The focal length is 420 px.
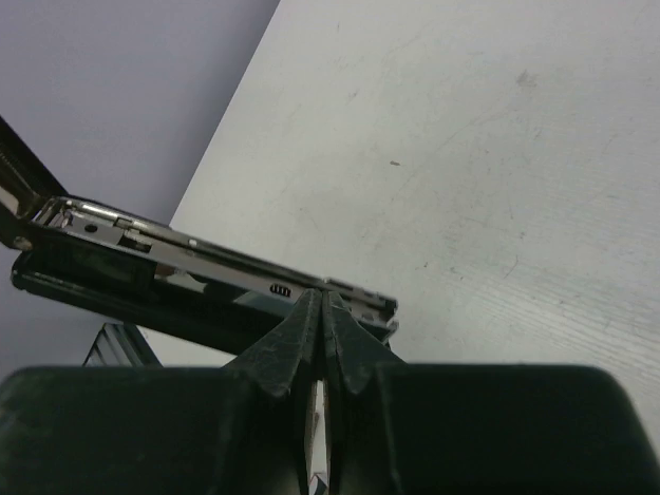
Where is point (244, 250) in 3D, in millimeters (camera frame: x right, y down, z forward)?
(-107, 4, 518)

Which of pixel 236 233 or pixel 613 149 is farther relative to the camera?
pixel 236 233

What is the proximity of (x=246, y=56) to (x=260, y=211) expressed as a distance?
0.37 metres

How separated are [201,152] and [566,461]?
0.78 m

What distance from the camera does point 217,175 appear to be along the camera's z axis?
24.83 inches

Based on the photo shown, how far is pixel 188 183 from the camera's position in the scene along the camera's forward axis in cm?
74.3

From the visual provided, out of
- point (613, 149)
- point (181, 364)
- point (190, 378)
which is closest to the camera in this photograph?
point (190, 378)

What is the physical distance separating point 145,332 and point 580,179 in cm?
59.0

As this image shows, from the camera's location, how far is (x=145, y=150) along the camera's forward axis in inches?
26.83

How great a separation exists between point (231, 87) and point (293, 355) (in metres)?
0.74

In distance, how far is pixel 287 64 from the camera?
60.2 cm

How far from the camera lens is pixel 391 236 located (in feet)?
1.23

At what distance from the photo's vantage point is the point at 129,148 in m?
0.67

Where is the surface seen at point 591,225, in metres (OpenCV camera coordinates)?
(0.170, -0.014, 0.269)

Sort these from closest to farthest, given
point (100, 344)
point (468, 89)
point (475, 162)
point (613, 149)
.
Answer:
1. point (613, 149)
2. point (475, 162)
3. point (468, 89)
4. point (100, 344)

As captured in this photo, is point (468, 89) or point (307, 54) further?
point (307, 54)

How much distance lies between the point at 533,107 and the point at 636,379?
0.21 m

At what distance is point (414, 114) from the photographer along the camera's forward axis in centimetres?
40.4

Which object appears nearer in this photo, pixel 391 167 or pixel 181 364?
pixel 391 167

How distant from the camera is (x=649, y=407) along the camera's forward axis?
221 millimetres

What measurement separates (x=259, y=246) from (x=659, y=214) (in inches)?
15.01

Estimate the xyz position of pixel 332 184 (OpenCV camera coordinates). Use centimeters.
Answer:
(0.2, -6.9, 45.2)

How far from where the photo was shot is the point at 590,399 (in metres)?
0.03
